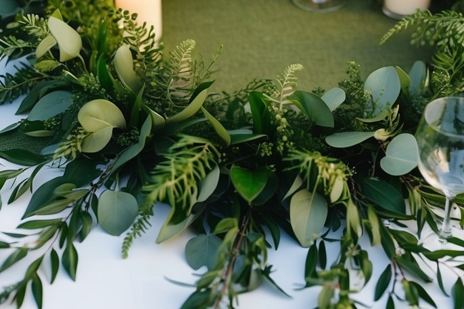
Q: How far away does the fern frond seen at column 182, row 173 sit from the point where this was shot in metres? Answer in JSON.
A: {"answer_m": 1.92}
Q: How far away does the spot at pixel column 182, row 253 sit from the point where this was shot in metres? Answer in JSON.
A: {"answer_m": 1.94}
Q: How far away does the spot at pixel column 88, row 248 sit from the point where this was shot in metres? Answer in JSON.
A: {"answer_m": 1.95}
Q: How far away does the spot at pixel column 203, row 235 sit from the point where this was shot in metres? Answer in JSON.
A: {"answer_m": 1.93}
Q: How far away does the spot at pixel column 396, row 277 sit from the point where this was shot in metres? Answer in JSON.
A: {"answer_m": 1.88}
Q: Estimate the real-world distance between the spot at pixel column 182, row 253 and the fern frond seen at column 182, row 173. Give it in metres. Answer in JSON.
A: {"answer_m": 0.12}
